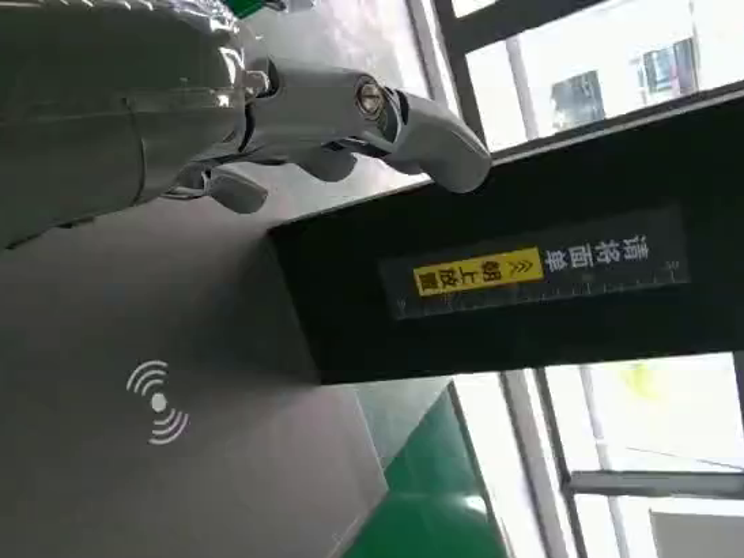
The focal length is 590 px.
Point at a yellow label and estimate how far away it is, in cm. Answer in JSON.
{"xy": [502, 268], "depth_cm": 39.4}
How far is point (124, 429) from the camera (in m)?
0.341
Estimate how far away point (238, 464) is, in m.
0.419
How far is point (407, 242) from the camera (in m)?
0.423
